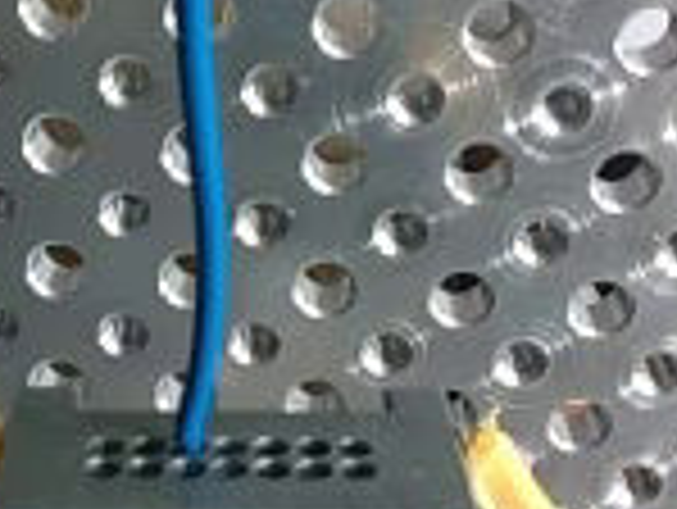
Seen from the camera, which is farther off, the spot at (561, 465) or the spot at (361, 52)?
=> the spot at (561, 465)
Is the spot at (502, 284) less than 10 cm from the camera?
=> no
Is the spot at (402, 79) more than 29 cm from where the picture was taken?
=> no
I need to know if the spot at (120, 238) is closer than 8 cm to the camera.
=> no
